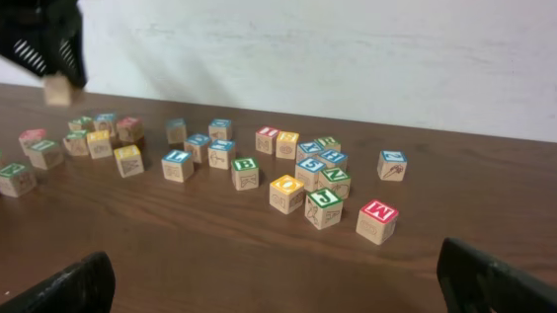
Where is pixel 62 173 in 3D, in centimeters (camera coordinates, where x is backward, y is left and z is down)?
(-43.7, 30.4, 2.4)

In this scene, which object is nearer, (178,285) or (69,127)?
(178,285)

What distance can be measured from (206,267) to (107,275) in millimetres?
231

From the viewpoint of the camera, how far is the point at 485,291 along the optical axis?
76 millimetres

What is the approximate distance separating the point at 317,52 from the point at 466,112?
27.9cm

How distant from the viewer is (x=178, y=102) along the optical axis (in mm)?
682

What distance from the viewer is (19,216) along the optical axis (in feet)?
1.171

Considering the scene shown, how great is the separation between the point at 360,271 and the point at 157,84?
1.849 feet

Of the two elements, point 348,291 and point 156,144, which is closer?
point 348,291

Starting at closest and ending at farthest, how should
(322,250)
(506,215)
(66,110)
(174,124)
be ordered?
(322,250)
(506,215)
(174,124)
(66,110)

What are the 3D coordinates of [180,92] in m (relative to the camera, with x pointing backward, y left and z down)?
(-0.672, 0.209, -0.136)

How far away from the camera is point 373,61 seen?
21.98 inches

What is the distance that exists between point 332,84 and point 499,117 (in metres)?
0.289

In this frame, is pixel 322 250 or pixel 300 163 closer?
pixel 322 250

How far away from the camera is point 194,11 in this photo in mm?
584

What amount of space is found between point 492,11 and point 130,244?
0.588 metres

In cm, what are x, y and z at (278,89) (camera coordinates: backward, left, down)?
(-62.0, 0.0, -13.0)

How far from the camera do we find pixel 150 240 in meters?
0.334

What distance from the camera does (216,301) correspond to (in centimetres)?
27.5

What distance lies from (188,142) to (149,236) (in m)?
0.161

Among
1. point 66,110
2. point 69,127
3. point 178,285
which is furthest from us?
point 66,110

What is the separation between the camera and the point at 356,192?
0.418 meters

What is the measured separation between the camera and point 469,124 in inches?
22.63
